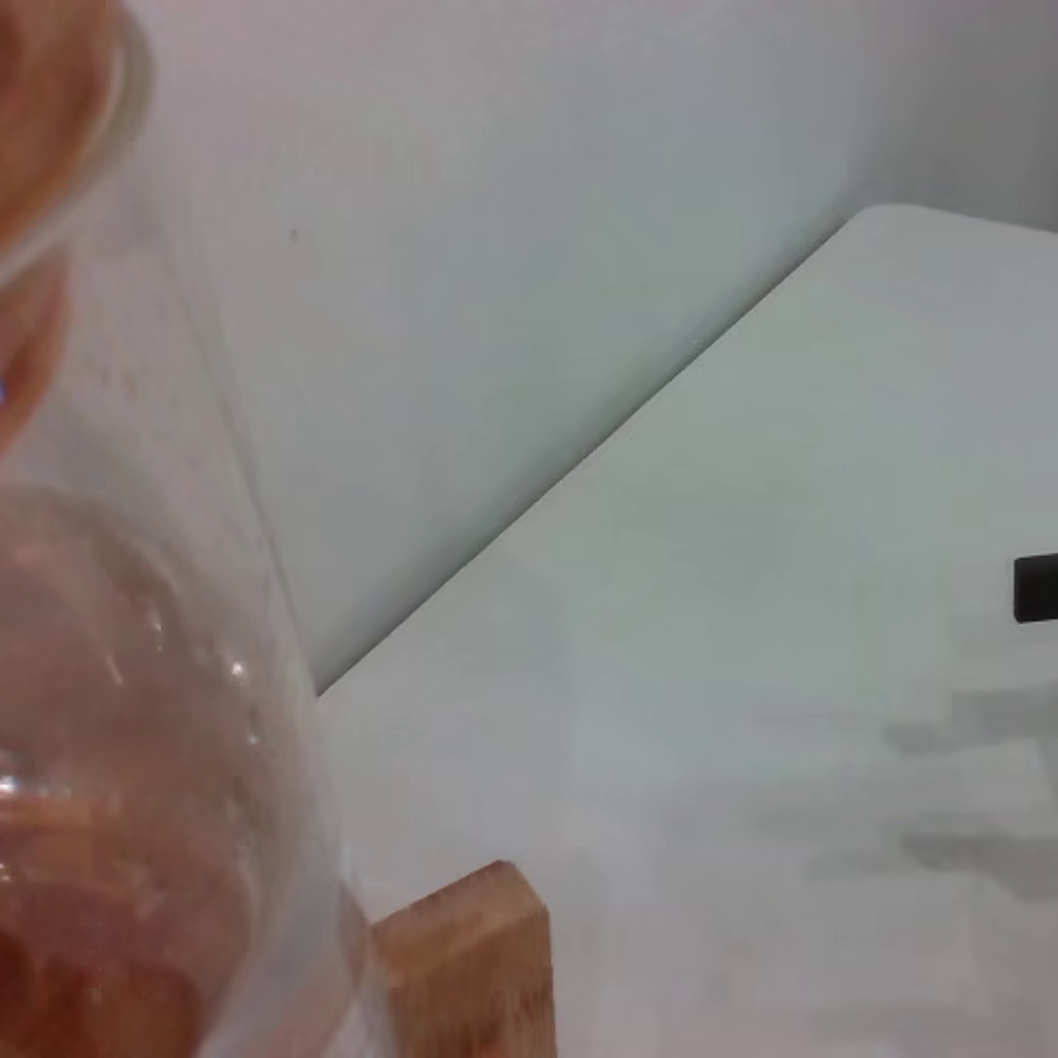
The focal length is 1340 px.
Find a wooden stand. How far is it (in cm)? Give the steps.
Pixel: (466, 953)
Edge pixels: (386, 967), (549, 958)
Span in pixels = √((549 − 386)² + (967 − 958)²) = 163 px
Real span ≈ 3.2 cm
Distance from the camera = focal length × real span ÷ span in pixels = 1340 × 3.2 ÷ 163 = 26.3 cm
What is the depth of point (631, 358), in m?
0.640
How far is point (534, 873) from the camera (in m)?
0.436
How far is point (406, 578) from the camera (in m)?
0.546
